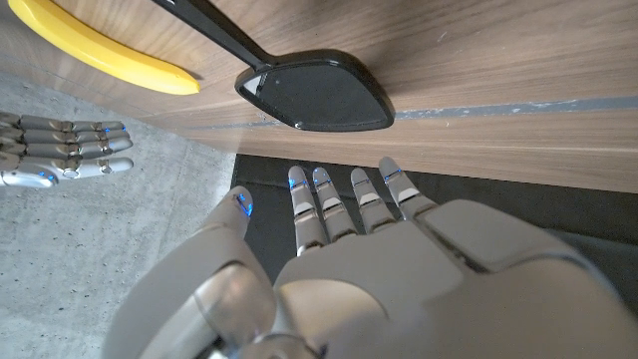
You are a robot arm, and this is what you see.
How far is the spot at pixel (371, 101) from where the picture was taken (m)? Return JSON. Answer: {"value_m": 0.236}
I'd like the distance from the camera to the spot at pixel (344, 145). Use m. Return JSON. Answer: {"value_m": 0.445}
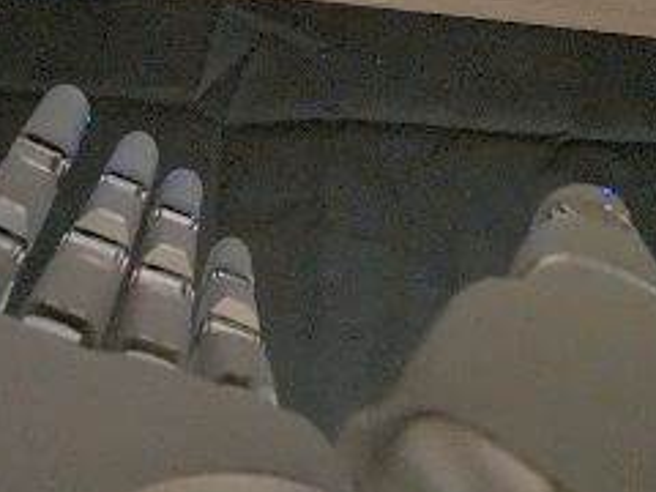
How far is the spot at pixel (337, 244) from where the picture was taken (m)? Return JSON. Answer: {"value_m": 0.534}
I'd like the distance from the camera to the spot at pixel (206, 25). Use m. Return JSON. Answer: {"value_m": 0.508}
